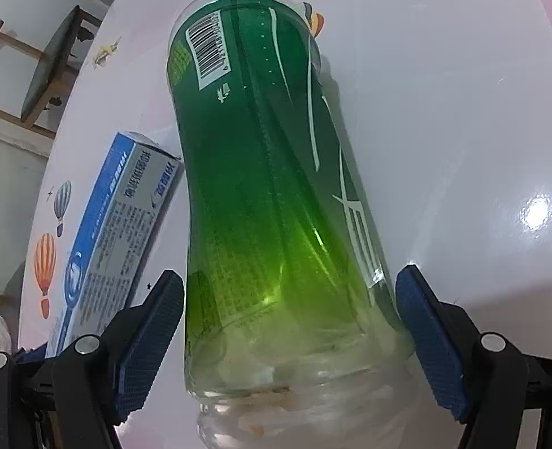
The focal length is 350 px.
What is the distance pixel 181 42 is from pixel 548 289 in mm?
163

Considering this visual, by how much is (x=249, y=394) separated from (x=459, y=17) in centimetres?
17.0

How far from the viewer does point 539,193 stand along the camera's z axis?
9.7 cm

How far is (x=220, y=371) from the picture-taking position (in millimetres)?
85

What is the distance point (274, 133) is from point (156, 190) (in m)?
0.122

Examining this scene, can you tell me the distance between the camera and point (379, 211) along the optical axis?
13.3cm

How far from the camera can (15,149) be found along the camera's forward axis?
1.290m

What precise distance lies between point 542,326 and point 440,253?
48 millimetres

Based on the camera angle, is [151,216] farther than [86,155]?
No

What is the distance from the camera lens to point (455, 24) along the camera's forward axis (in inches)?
4.93

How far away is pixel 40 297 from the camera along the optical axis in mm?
314

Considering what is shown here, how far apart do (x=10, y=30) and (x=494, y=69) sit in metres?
1.639

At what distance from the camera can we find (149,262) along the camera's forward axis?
208mm

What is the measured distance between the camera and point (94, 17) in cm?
100.5

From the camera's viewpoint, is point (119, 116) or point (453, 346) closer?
point (453, 346)

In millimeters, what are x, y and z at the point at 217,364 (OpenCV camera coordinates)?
(-15, 37, 86)

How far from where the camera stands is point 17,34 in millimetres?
995

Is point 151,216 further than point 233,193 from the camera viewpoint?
Yes

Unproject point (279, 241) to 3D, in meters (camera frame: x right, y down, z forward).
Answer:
(0.001, 0.004, 0.088)

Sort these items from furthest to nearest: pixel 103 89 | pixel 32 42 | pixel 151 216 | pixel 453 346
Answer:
1. pixel 32 42
2. pixel 103 89
3. pixel 151 216
4. pixel 453 346

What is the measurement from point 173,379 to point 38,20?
160.0cm

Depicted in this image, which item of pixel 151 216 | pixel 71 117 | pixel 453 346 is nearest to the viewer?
pixel 453 346

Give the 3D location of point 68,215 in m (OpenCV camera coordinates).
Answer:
(-0.208, -0.004, 0.306)
